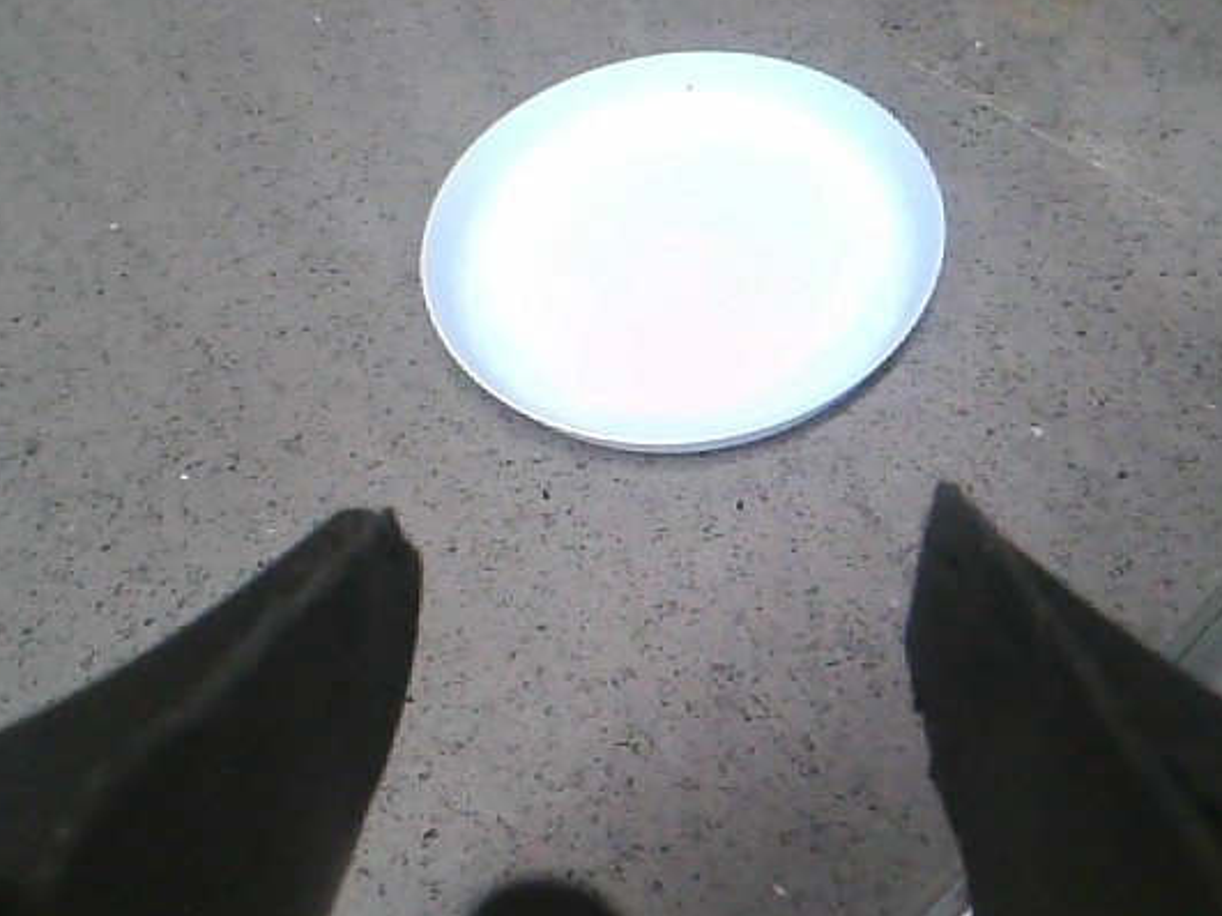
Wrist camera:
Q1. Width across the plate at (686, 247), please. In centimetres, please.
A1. I'd put it at 18.2 centimetres.

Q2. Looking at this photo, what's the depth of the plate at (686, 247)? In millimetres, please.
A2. Around 412 millimetres.

